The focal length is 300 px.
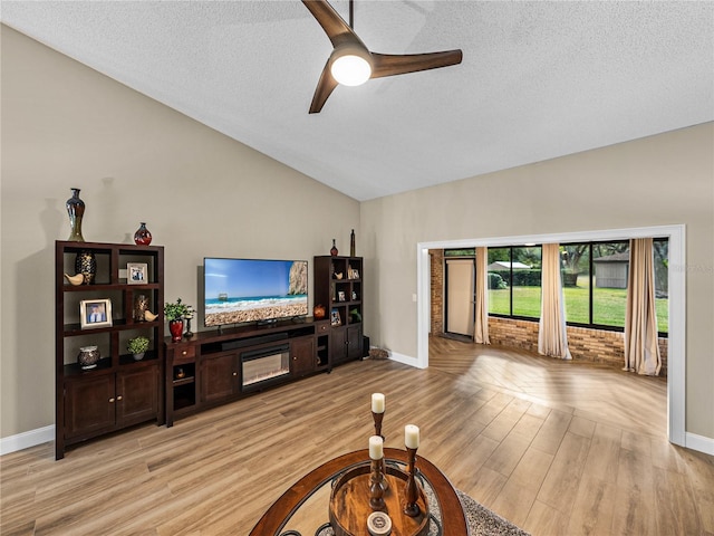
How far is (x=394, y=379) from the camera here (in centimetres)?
413

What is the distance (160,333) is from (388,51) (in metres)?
3.25

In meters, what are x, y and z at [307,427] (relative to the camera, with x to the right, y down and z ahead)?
(-0.48, 1.53, 2.88)

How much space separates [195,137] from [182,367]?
266 cm

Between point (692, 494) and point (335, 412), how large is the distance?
9.03 feet

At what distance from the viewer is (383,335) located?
523 centimetres

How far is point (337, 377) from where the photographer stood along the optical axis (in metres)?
4.17

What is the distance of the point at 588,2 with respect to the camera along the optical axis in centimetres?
167

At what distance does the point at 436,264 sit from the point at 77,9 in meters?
6.36

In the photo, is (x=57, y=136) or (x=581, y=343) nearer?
(x=57, y=136)

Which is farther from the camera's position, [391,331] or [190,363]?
[391,331]

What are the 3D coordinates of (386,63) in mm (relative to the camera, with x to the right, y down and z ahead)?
(156, -1081, 1579)

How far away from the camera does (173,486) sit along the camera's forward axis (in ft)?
6.95

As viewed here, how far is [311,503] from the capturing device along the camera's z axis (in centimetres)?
195

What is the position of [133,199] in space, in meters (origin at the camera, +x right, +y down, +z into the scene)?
(-2.36, -0.73, 3.16)

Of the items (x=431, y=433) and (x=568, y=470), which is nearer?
(x=568, y=470)

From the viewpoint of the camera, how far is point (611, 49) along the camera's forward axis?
1939 mm

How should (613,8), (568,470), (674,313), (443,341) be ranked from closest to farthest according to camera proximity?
(613,8) → (568,470) → (674,313) → (443,341)

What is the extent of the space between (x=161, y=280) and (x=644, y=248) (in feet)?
20.9

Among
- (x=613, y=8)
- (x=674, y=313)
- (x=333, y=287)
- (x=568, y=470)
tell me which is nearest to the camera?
(x=613, y=8)

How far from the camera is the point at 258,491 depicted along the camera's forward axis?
6.77 feet

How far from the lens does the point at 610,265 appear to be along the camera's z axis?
5.00m

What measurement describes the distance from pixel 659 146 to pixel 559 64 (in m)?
1.54
